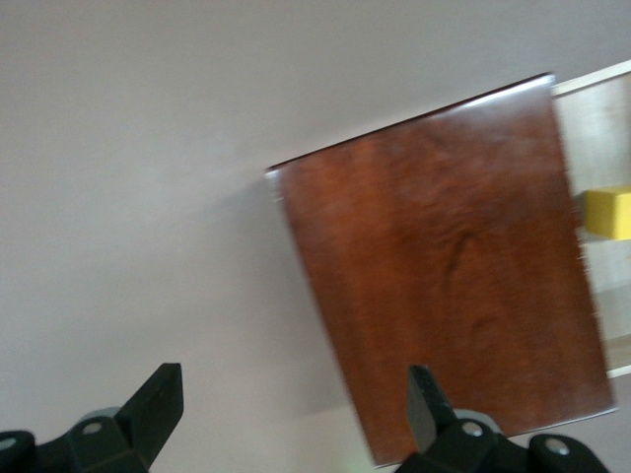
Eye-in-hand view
For the box @ 444,266 versus the drawer @ 596,128, the deeper object is the drawer.
In camera coordinates, the point at 30,412 has a depth of 68.1 cm.
The point at 601,85 is at a depth of 51.4 cm.
The distance of the drawer @ 596,128 from the yellow block @ 606,212 is about 11.8 cm.
In the depth comparison of the point at 277,71 and the point at 191,317, the closer one is the point at 277,71.
The direct distance between the box @ 444,266 and the point at 30,412 works out to 76.7 cm.
The picture puts the point at 210,286 at a depth of 60.9 cm.
